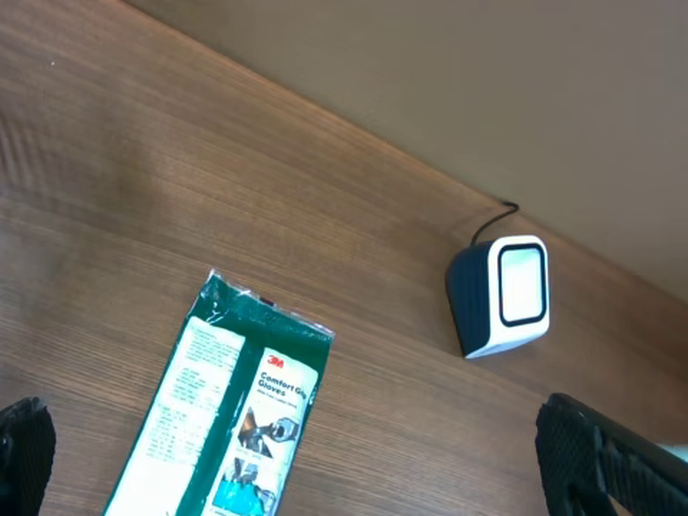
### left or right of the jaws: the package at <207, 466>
left

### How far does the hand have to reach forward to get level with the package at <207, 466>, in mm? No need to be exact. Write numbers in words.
one hundred eighty-nine millimetres

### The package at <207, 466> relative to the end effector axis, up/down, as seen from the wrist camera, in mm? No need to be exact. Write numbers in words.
down: two hundred forty millimetres

